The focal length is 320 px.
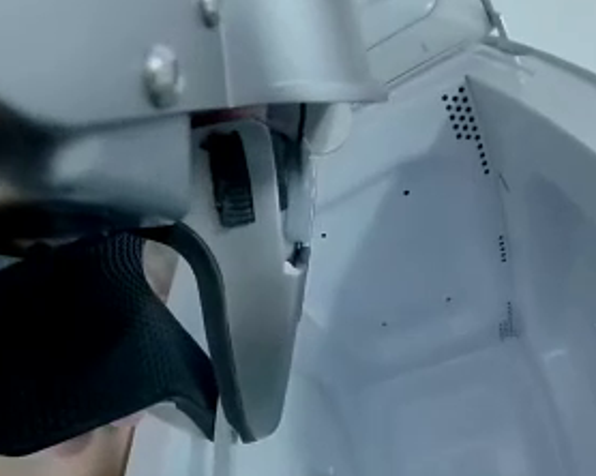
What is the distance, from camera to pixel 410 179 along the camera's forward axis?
0.212m

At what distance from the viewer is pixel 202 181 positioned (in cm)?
7.8

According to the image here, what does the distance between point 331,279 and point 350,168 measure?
0.331 ft

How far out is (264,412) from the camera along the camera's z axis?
0.110 metres

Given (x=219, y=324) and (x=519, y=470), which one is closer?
(x=219, y=324)

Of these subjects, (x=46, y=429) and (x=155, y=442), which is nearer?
(x=46, y=429)

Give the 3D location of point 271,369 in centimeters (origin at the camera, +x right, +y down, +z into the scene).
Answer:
(-0.8, 4.5, 10.6)

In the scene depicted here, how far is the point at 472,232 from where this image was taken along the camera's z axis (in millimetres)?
236

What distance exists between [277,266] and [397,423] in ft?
0.956

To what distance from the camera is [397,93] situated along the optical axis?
0.577 ft

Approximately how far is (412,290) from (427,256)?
0.136 ft

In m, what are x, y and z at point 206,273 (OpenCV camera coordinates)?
(-0.025, 0.009, 0.089)

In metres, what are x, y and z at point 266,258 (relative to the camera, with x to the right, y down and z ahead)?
(-0.009, 0.006, 0.097)

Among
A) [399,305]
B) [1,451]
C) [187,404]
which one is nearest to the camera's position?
[1,451]

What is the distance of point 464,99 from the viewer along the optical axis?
0.174 m

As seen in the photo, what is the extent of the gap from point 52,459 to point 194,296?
11.7 centimetres

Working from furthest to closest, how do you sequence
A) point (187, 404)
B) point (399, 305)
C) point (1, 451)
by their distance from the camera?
point (399, 305) > point (187, 404) > point (1, 451)

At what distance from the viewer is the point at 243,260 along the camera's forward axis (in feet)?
0.302

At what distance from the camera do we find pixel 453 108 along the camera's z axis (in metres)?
0.178

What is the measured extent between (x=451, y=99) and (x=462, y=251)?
12.2 centimetres

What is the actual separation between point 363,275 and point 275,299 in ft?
0.605

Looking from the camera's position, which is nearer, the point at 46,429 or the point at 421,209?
the point at 46,429

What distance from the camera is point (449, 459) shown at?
25.7 cm
